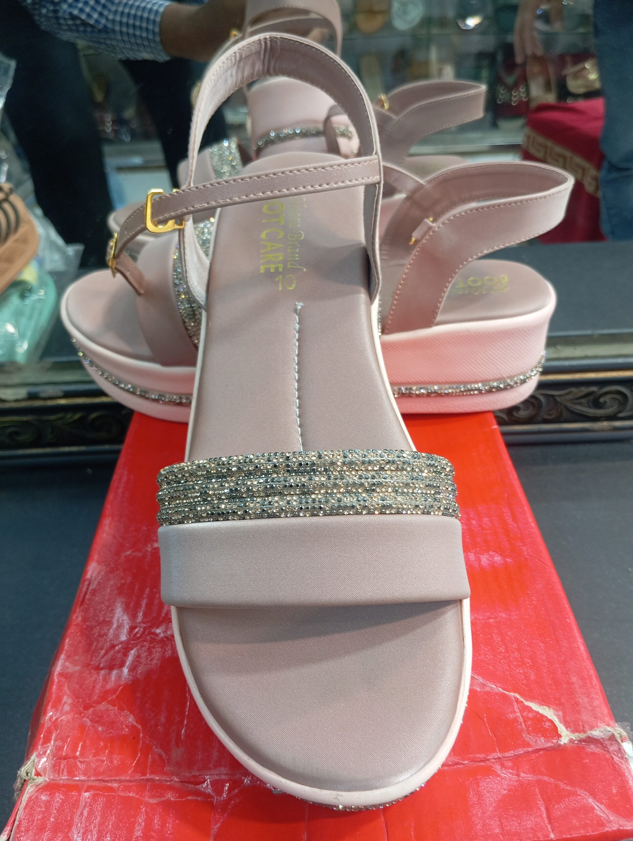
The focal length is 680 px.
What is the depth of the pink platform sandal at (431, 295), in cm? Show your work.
Endpoints: (76, 343), (547, 327)
True size ≈ 25.1 cm
Size in the image = √((547 - 76)² + (343 - 327)²) = 471 px
Depth = focal length · true size / size in the image = 680 · 25.1 / 471 = 36.2 cm
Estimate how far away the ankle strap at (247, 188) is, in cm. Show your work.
Endpoints: (109, 262), (360, 85)
True size ≈ 12.2 cm
Size in the image = √((360 - 109)² + (262 - 85)²) = 307 px
Depth = focal length · true size / size in the image = 680 · 12.2 / 307 = 27.0 cm
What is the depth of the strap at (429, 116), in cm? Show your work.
Endpoints: (381, 148), (485, 86)
True size ≈ 8.7 cm
Size in the image = √((485 - 381)² + (148 - 86)²) = 121 px
Depth = focal length · true size / size in the image = 680 · 8.7 / 121 = 48.9 cm
